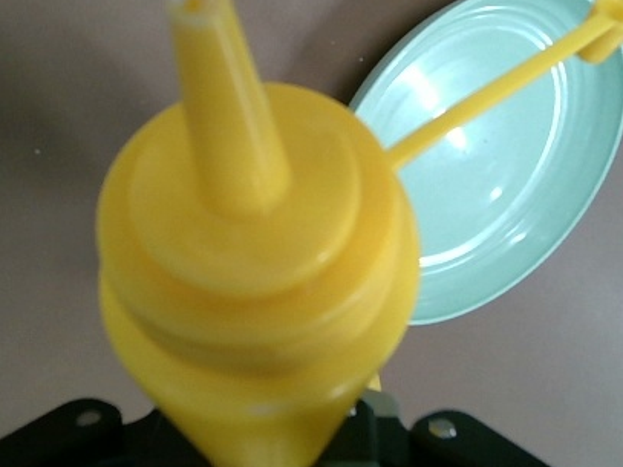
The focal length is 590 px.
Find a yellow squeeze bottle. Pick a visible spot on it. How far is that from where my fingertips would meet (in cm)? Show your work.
Where the fingertips would meet: at (295, 365), depth ≈ 16.4 cm
Yellow squeeze bottle: at (257, 222), depth ≈ 8.5 cm
Forward = object depth − fingertip depth = 8.5 − 16.4 = -7.9 cm
Right of the fingertips ≈ 0.0 cm
Down from the fingertips ≈ -4.9 cm
Total distance = √(forward² + right² + down²) = √((-7.9)² + 0.0² + (-4.9)²) = 9.3 cm
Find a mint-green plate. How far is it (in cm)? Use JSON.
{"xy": [512, 178], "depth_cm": 36.0}
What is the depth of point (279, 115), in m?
0.10
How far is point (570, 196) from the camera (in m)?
0.37
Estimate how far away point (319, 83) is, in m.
0.27
